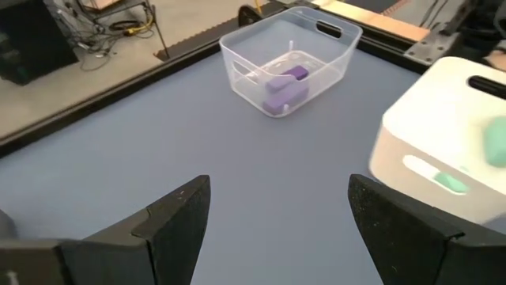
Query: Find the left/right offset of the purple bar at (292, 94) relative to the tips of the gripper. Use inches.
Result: Right: 1.7in.
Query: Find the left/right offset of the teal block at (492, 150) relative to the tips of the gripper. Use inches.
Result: Right: 11.0in.
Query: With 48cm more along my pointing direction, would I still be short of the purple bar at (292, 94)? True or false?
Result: False.
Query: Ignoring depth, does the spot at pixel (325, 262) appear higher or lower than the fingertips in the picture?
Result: Lower.
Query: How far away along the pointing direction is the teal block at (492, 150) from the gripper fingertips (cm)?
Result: 19.4cm.
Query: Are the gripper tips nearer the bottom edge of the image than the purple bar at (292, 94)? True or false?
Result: True.
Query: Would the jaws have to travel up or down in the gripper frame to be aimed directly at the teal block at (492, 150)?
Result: Down.
